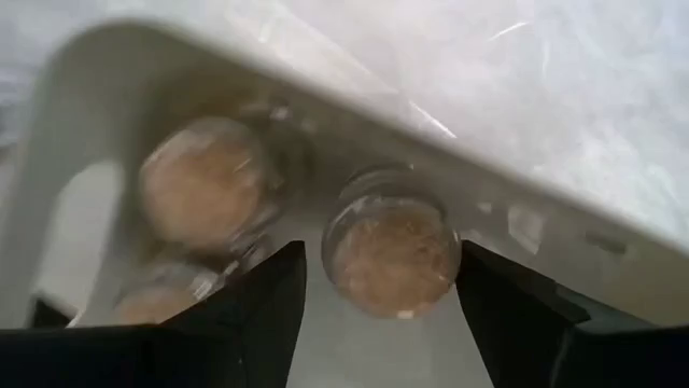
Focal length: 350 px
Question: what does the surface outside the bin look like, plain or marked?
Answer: it's got a mottled, cloudy look with a few pale streaks.

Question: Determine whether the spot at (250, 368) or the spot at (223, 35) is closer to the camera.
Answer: the spot at (250, 368)

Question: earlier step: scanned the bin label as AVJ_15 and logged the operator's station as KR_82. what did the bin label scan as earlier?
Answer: the bin label scanned as AVJ_15.

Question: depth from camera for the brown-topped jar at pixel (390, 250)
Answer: 9.0 cm

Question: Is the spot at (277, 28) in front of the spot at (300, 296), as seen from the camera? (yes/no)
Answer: no

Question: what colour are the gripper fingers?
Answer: the gripper fingers are black.

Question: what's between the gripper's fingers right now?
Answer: a clear round container with a brownish top

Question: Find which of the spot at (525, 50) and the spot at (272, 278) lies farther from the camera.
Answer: the spot at (525, 50)

